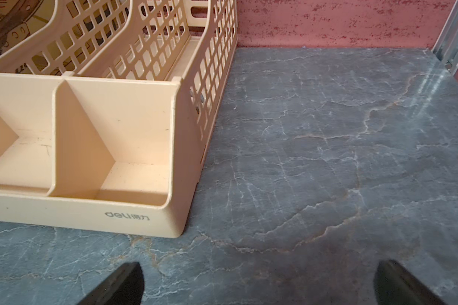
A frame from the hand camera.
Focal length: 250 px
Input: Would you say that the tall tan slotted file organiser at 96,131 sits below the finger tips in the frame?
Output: no
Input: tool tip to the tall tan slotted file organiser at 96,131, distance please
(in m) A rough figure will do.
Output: 0.18
